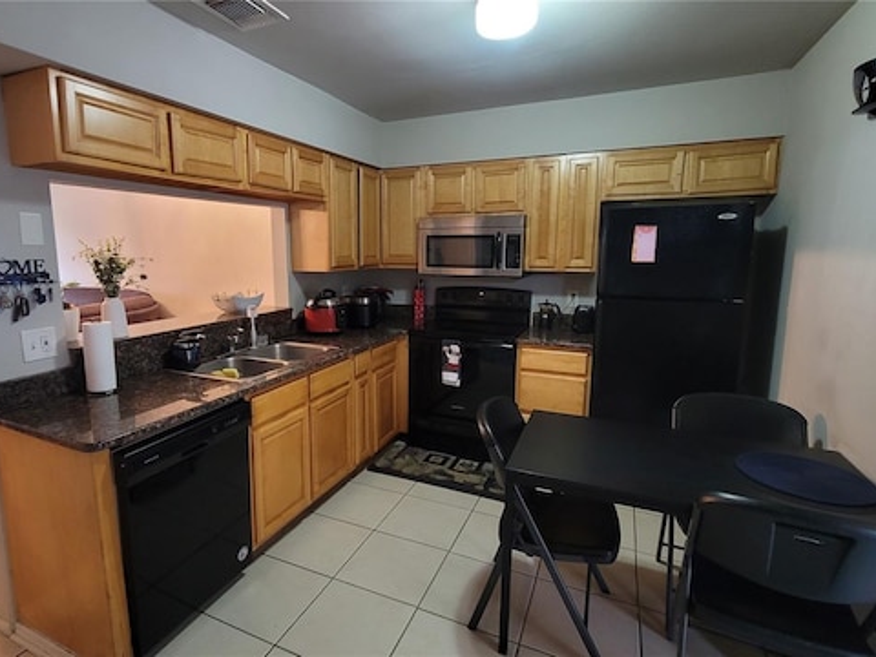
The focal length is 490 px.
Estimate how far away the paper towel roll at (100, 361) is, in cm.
202.0
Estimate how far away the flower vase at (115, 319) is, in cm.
227.5
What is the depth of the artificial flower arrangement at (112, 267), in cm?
220.1
